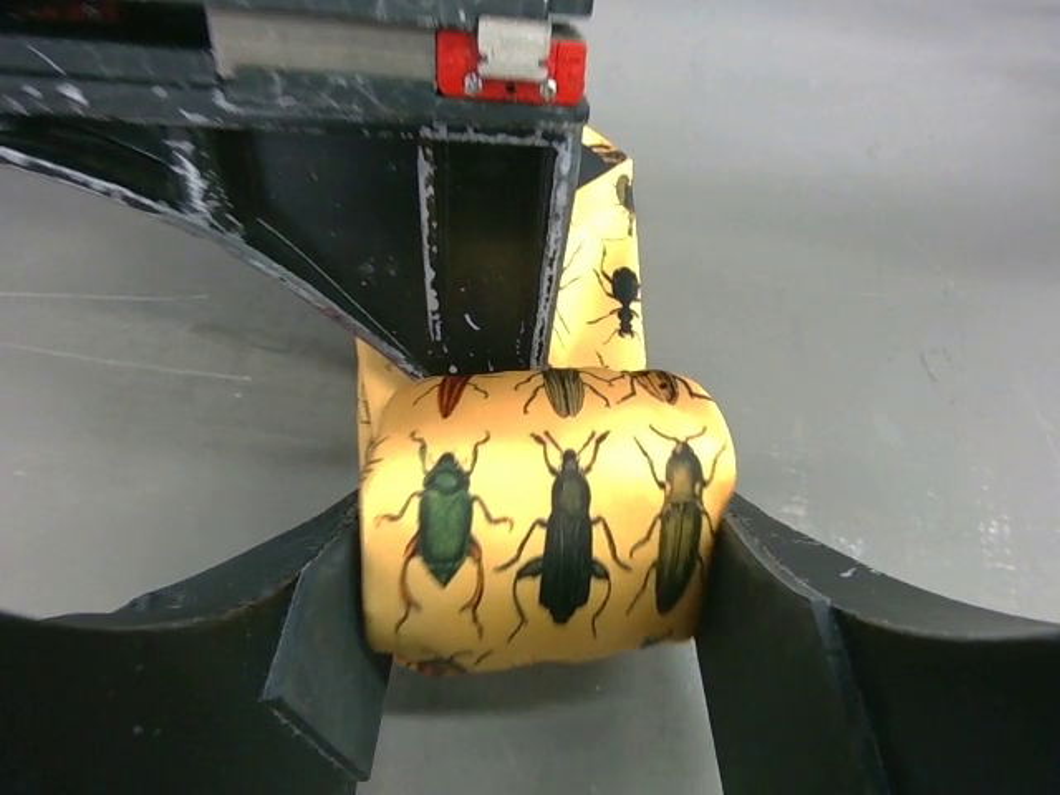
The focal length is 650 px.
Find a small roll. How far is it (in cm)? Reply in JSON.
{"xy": [542, 505], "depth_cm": 10.2}
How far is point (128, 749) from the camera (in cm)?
5.5
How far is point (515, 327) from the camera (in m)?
0.127
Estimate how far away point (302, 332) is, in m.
0.171
